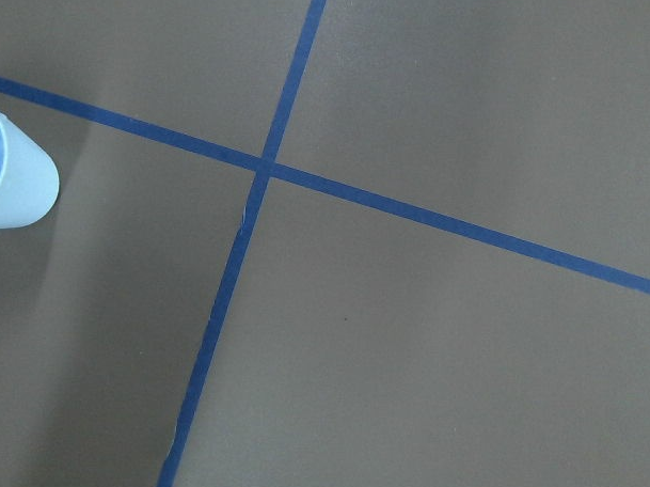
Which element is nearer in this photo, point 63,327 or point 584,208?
point 63,327

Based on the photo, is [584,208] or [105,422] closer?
[105,422]

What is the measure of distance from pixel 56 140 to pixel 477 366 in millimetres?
328

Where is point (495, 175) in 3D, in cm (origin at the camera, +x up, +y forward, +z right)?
(4.9, 35.4, 12.2)

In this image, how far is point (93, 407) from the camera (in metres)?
0.32

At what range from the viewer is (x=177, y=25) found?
33.9 centimetres

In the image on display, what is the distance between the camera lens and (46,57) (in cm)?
33.1

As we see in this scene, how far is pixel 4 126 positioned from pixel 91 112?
0.271 feet

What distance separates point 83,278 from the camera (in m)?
0.33

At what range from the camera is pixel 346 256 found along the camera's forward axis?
342 mm

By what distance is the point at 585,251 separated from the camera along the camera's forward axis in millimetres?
357

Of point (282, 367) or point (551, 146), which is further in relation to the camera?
point (551, 146)

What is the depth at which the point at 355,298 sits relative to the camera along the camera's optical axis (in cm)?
34.1

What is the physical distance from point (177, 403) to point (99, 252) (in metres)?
0.11

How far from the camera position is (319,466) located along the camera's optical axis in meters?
0.33

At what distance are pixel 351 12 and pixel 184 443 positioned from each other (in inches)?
12.57

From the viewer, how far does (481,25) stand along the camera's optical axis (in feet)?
1.18

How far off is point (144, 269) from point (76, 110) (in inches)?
4.61

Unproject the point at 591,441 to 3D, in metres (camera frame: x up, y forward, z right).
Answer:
(-0.141, 0.351, 0.190)

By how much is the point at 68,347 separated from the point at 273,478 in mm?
162

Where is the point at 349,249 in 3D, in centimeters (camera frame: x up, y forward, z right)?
(-0.4, 34.2, 1.7)
